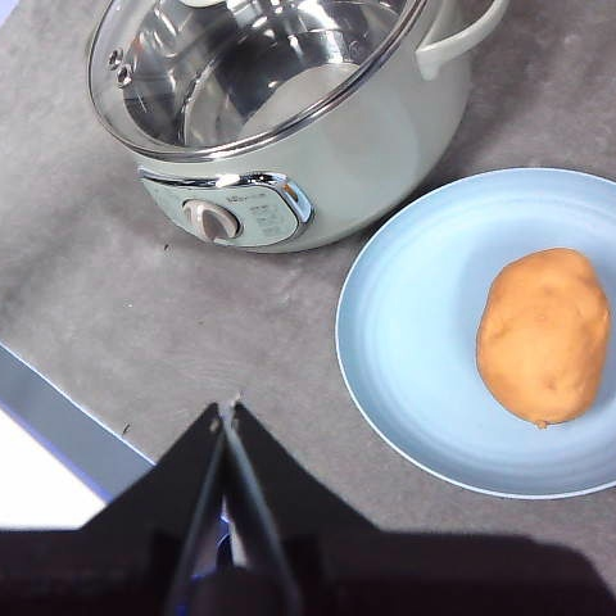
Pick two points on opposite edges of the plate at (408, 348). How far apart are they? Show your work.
Actual span: about 20.0 cm
Edge pixels: (480, 173), (480, 492)
Span in pixels = 492 - 173 = 319 px
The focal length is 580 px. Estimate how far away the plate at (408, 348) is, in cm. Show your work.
Distance from the camera = focal length * actual span / span in pixels = 580 * 20.0 / 319 = 36.4 cm
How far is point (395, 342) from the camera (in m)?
0.381
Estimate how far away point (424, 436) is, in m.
0.347
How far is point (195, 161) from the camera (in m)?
0.348
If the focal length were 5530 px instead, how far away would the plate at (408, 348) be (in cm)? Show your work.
Distance from the camera = focal length * actual span / span in pixels = 5530 * 20.0 / 319 = 346.7 cm
